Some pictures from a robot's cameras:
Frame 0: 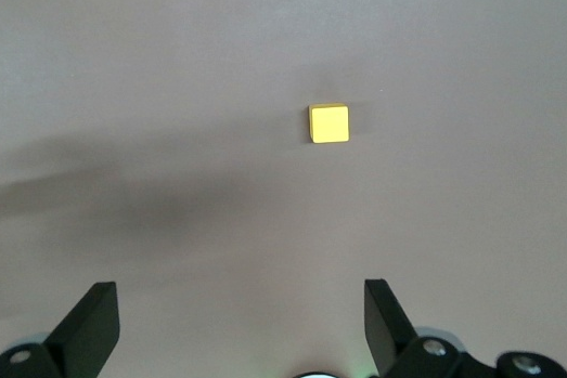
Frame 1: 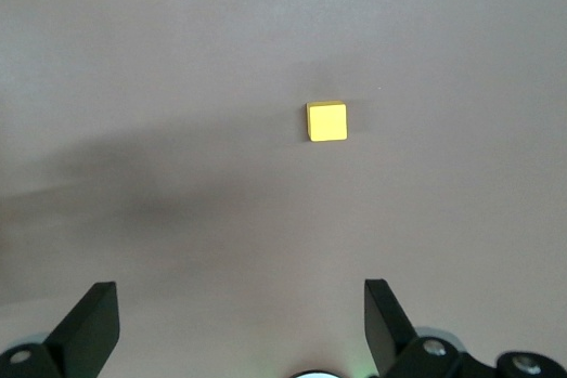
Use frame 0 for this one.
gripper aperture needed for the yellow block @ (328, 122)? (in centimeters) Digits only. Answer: 5.6
